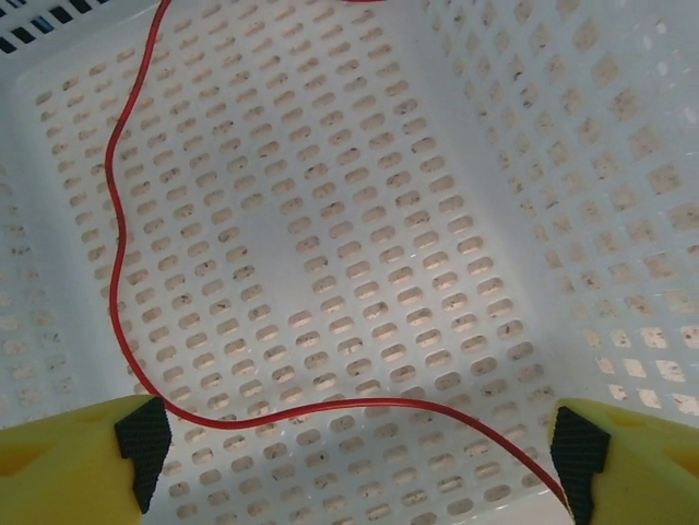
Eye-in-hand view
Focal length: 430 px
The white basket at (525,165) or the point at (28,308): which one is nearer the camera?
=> Looking at the white basket at (525,165) and the point at (28,308), the camera sits closer to the white basket at (525,165).
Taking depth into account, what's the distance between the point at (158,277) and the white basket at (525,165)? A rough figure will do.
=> From the point at (158,277) to the white basket at (525,165) it is 161 mm.
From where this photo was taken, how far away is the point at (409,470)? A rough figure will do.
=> The photo places the point at (409,470) at a depth of 173 mm.
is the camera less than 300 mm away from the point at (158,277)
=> Yep.
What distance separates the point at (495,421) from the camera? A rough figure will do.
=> The camera is separated from the point at (495,421) by 169 mm.
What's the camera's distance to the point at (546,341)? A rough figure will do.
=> The point at (546,341) lies at roughly 169 mm from the camera.
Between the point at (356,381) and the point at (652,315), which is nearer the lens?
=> Checking the point at (652,315) against the point at (356,381), the one with less depth is the point at (652,315).
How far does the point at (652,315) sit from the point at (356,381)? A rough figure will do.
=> Taking depth into account, the point at (356,381) and the point at (652,315) are 107 mm apart.
